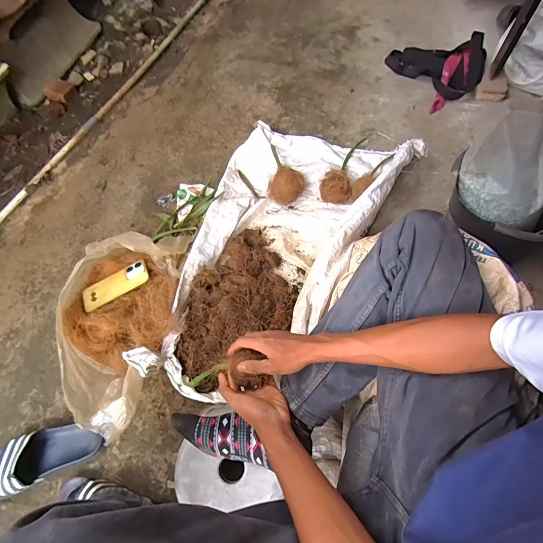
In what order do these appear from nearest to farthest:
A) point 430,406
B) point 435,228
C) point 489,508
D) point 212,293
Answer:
point 489,508, point 430,406, point 435,228, point 212,293

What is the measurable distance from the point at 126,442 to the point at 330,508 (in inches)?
20.57

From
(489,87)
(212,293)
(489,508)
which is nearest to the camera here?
(489,508)

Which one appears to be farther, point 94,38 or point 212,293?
point 94,38

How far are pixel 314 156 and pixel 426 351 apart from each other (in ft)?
2.509

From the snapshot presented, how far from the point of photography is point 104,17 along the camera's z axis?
1322mm

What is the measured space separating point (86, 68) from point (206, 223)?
37.59 inches

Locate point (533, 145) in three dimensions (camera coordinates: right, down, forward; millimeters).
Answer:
(523, -253, 657)

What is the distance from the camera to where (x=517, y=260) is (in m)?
0.794

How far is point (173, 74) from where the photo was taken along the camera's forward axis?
50.89 inches

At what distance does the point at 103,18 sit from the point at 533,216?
5.411 feet

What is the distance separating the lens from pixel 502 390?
42.0 cm

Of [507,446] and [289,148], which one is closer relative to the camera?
[507,446]

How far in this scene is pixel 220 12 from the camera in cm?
144.5

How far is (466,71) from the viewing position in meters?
1.068

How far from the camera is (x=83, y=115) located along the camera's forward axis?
1.205 metres

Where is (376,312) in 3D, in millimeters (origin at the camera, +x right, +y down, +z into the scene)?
(164, 65, 516)

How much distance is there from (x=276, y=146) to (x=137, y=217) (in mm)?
487

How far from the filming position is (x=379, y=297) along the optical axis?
51.5 centimetres

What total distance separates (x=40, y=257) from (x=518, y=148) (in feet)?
3.959

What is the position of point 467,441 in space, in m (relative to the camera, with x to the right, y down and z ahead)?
(0.236, 0.205, 0.395)

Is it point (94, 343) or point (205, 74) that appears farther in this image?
point (205, 74)

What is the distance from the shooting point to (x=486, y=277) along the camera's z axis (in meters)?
0.571
